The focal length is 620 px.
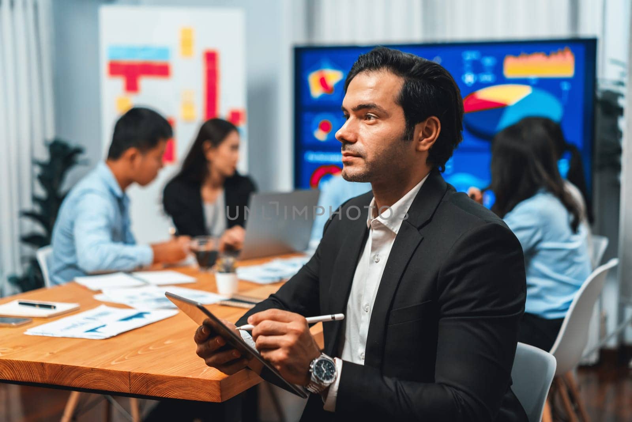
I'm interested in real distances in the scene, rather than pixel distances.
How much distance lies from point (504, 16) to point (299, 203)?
236 centimetres

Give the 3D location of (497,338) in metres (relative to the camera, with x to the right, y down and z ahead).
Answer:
(0.33, 0.23, 1.12)

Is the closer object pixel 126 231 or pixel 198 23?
pixel 126 231

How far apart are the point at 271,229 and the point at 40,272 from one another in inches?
83.3

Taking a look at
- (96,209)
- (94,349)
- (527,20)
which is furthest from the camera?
(527,20)

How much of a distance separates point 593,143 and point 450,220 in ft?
8.95

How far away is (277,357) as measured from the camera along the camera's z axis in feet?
3.64

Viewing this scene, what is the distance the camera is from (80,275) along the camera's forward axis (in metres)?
2.56

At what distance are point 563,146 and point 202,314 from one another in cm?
212

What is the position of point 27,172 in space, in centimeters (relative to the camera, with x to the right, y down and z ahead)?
(-197, -26, 421)

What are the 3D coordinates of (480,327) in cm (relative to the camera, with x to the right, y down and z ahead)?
(30, 21, 112)

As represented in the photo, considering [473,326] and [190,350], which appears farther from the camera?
[190,350]

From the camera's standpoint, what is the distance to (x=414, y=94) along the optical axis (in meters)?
1.31

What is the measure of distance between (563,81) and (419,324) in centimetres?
293

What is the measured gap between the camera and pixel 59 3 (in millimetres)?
4621

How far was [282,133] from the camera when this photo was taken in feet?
15.5

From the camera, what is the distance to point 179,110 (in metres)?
4.18

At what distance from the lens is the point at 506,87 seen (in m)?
3.80

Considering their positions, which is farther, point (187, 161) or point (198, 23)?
point (198, 23)

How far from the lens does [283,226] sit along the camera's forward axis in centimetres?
269

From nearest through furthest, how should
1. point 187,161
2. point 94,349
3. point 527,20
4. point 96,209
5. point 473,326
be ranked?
point 473,326, point 94,349, point 96,209, point 187,161, point 527,20

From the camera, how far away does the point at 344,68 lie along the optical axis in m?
4.15

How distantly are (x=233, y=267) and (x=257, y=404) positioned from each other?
779mm
